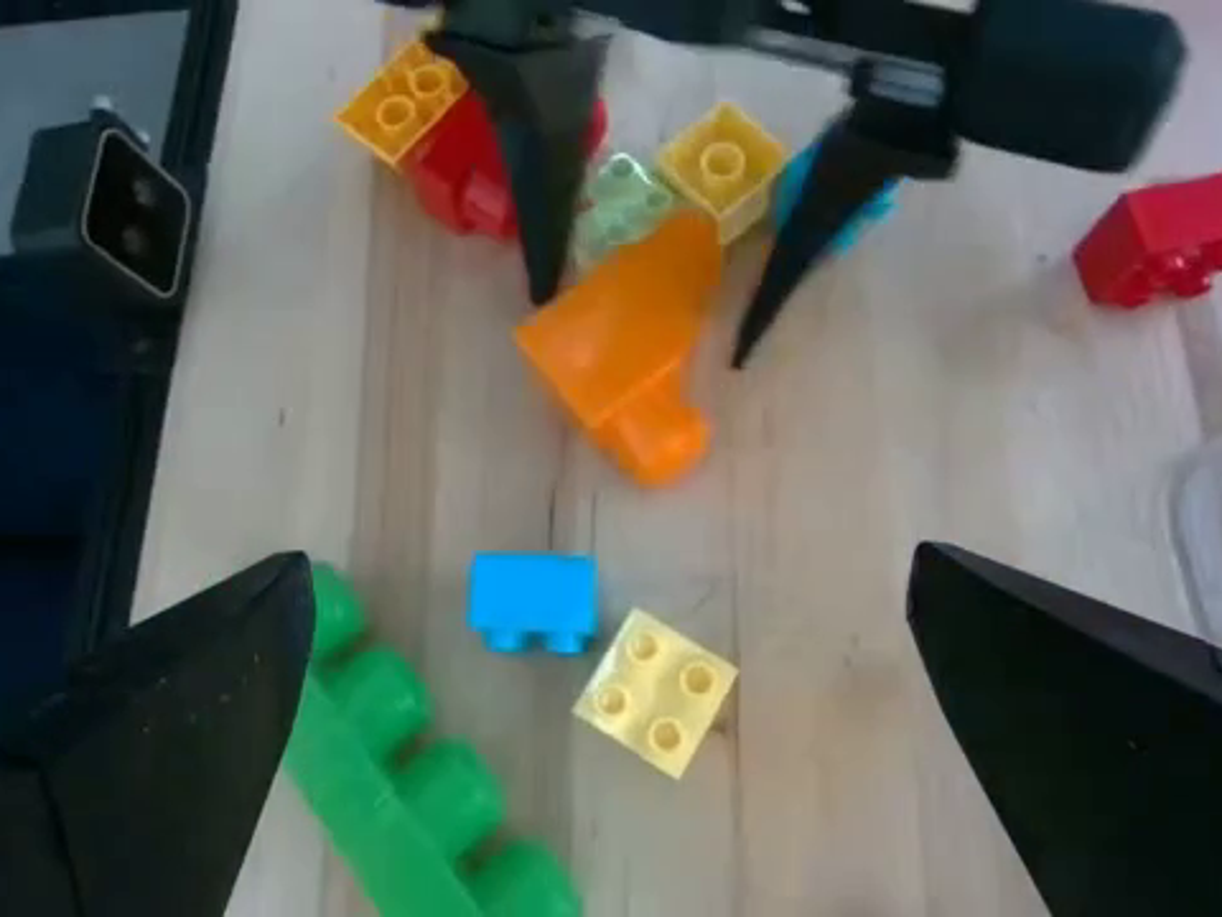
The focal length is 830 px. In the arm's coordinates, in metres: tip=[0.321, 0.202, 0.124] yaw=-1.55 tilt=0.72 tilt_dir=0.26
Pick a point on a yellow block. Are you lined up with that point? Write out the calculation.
Yellow block: at (655, 689)
Where the gripper would land if lowered vertically: (685, 667)
Error right in the image ≈ -0.008 m
Error up in the image ≈ -0.006 m
Image right, in the arm's axes = (cos(yaw), sin(yaw)) = (cos(-1.55), sin(-1.55)) = (0.021, -1.000)
Image up, in the arm's axes = (-sin(yaw), cos(yaw)) = (1.000, 0.021)
Move = error right · image right + error up · image up = -0.008 · (0.021, -1.000) + (-0.006) · (1.000, 0.021) = (-0.006, 0.008) m
Target = tip + move = (0.321, 0.202) + (-0.006, 0.008) = (0.315, 0.210) m
Distance to move = √((-0.006)² + 0.008²) = 0.010 m
Lined up (within 0.02 m)? 0.010 < 0.02, so yes
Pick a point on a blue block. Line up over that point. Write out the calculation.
Blue block: at (533, 589)
Where the gripper would land if lowered vertically: (685, 667)
Error right in the image ≈ -0.038 m
Error up in the image ≈ 0.019 m
Image right, in the arm's axes = (cos(yaw), sin(yaw)) = (cos(-1.55), sin(-1.55)) = (0.021, -1.000)
Image up, in the arm's axes = (-sin(yaw), cos(yaw)) = (1.000, 0.021)
Move = error right · image right + error up · image up = -0.038 · (0.021, -1.000) + 0.019 · (1.000, 0.021) = (0.018, 0.038) m
Target = tip + move = (0.321, 0.202) + (0.018, 0.038) = (0.339, 0.240) m
Distance to move = √(0.018² + 0.038²) = 0.042 m
Already lined up (within 0.02 m)? 0.042 ≥ 0.02, so no
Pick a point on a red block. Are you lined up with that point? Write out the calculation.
Red block: at (1177, 230)
Where the gripper would land if lowered vertically: (685, 667)
Error right in the image ≈ 0.135 m
Error up in the image ≈ 0.109 m
Image right, in the arm's axes = (cos(yaw), sin(yaw)) = (cos(-1.55), sin(-1.55)) = (0.021, -1.000)
Image up, in the arm's axes = (-sin(yaw), cos(yaw)) = (1.000, 0.021)
Move = error right · image right + error up · image up = 0.135 · (0.021, -1.000) + 0.109 · (1.000, 0.021) = (0.112, -0.133) m
Target = tip + move = (0.321, 0.202) + (0.112, -0.133) = (0.433, 0.069) m
Distance to move = √(0.112² + (-0.133)²) = 0.174 m
Lined up (within 0.02 m)? 0.174 ≥ 0.02, so no
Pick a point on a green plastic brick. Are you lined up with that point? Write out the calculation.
Green plastic brick: at (408, 803)
Where the gripper would land if lowered vertically: (685, 667)
Error right in the image ≈ -0.070 m
Error up in the image ≈ -0.033 m
Image right, in the arm's axes = (cos(yaw), sin(yaw)) = (cos(-1.55), sin(-1.55)) = (0.021, -1.000)
Image up, in the arm's axes = (-sin(yaw), cos(yaw)) = (1.000, 0.021)
Move = error right · image right + error up · image up = -0.070 · (0.021, -1.000) + (-0.033) · (1.000, 0.021) = (-0.034, 0.069) m
Target = tip + move = (0.321, 0.202) + (-0.034, 0.069) = (0.287, 0.271) m
Distance to move = √((-0.034)² + 0.069²) = 0.077 m
Lined up (within 0.02 m)? 0.077 ≥ 0.02, so no
